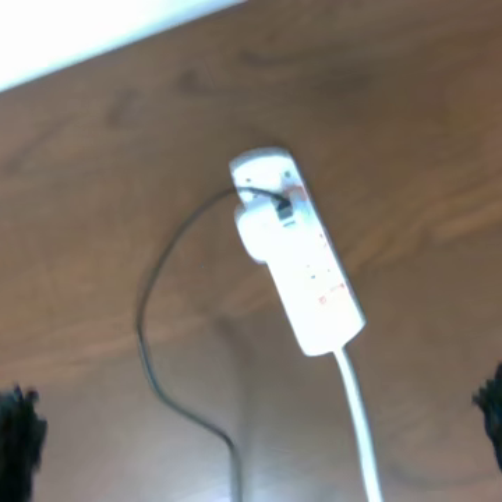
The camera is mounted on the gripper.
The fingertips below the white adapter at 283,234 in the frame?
yes
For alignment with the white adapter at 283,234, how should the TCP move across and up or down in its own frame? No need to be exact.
right by 0.03 m; down by 0.09 m
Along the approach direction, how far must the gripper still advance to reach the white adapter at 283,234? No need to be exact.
0.32 m
